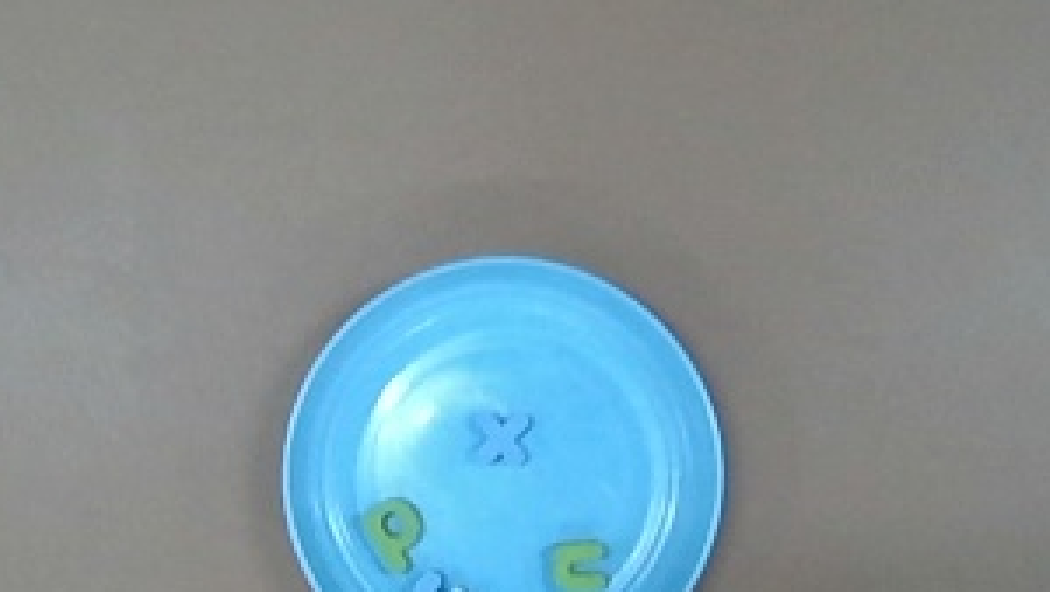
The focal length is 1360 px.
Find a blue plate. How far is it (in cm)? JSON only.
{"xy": [635, 418], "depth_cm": 63.5}
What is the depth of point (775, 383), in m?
0.640
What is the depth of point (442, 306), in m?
0.627
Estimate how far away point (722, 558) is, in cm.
64.2
